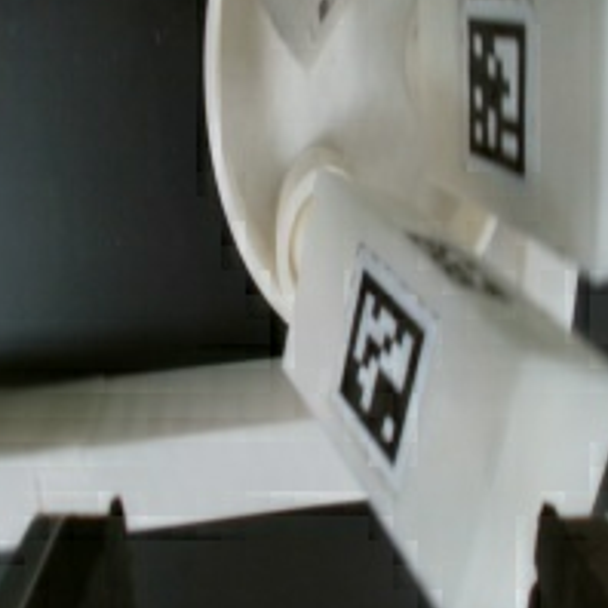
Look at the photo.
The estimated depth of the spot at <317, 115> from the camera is 168 millimetres.
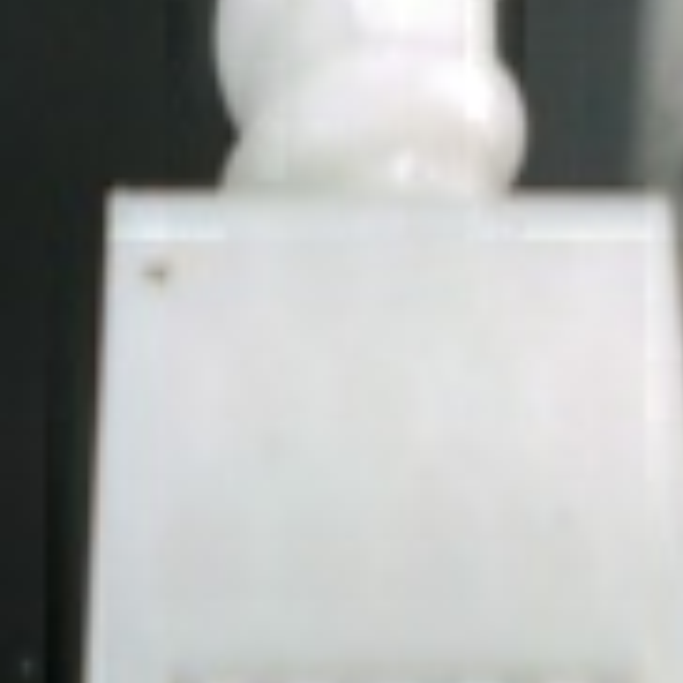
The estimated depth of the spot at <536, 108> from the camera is 173 millimetres.
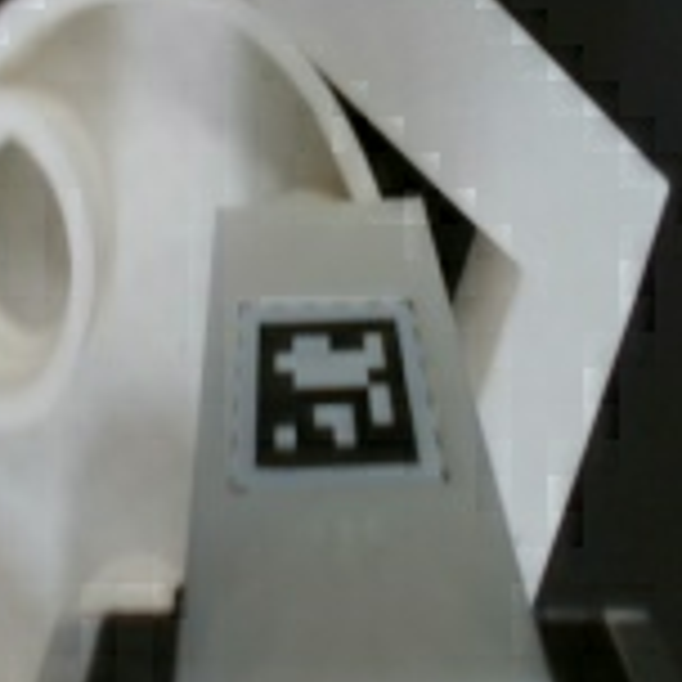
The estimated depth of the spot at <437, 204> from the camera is 154 millimetres.
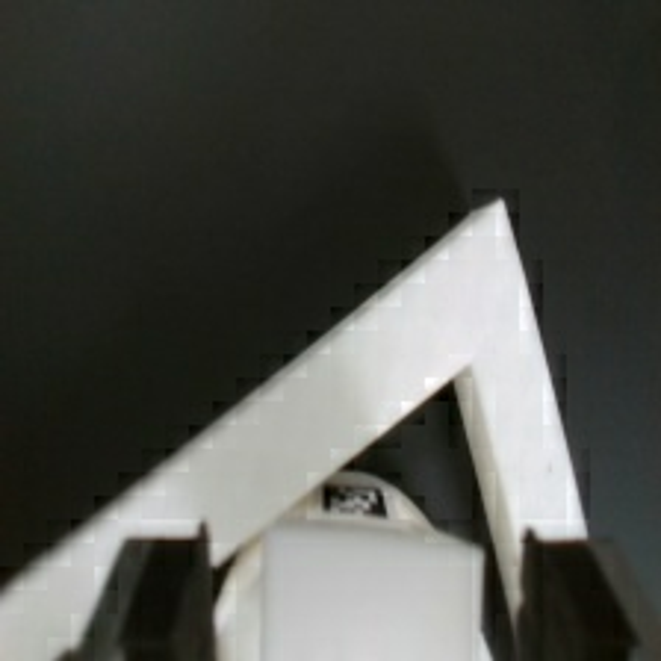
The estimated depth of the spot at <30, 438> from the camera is 164 millimetres.
